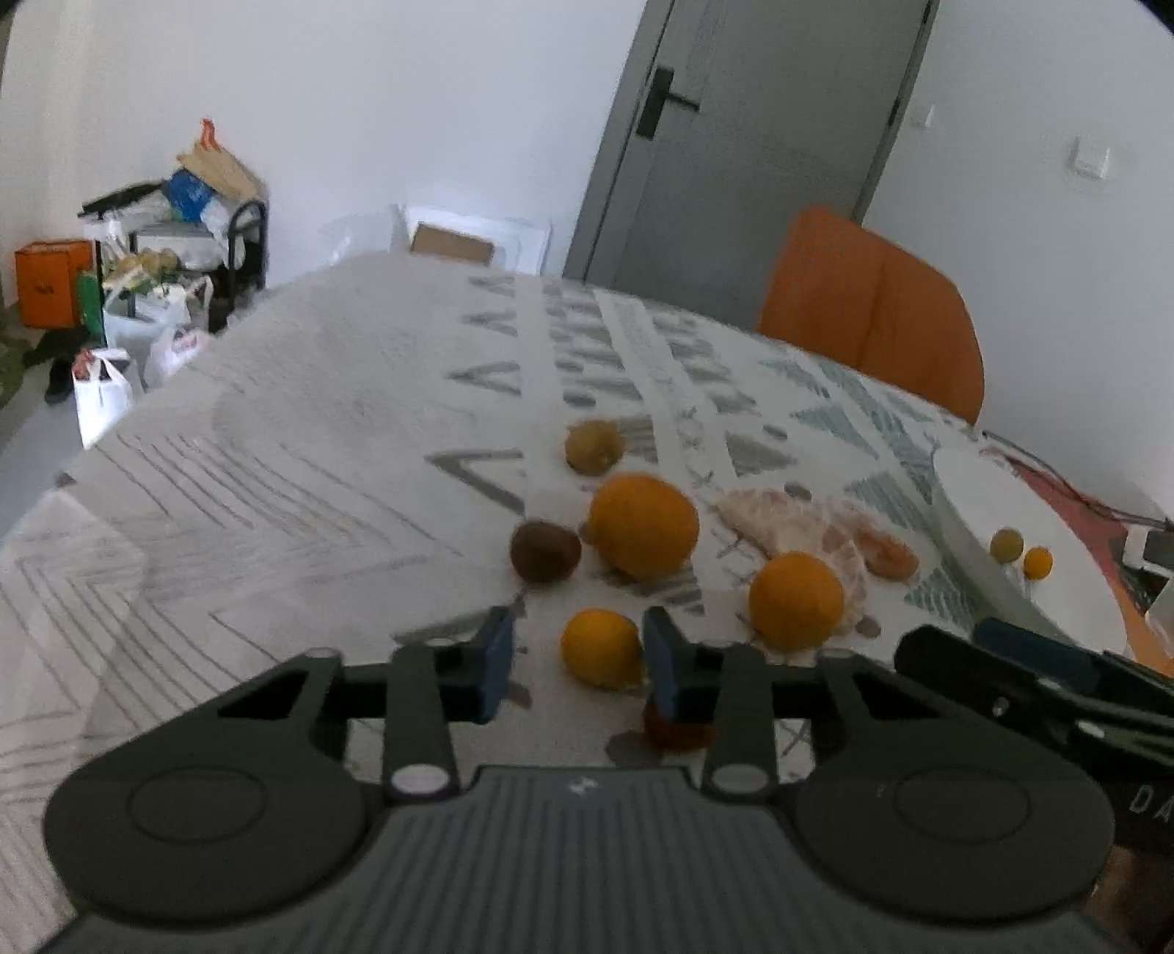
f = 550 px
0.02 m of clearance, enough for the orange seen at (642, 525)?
Nope

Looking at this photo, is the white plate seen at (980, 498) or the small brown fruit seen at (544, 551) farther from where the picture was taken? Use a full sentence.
Ranking the white plate seen at (980, 498) and the small brown fruit seen at (544, 551) by depth, the farther comes out as the white plate.

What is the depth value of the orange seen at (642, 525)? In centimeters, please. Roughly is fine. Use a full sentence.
Seen from the camera, the orange seen at (642, 525) lies at a depth of 20 cm.

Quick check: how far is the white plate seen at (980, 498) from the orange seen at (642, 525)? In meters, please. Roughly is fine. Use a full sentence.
The segment joining the white plate seen at (980, 498) and the orange seen at (642, 525) has a length of 0.32 m.

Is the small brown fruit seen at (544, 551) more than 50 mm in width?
Nope

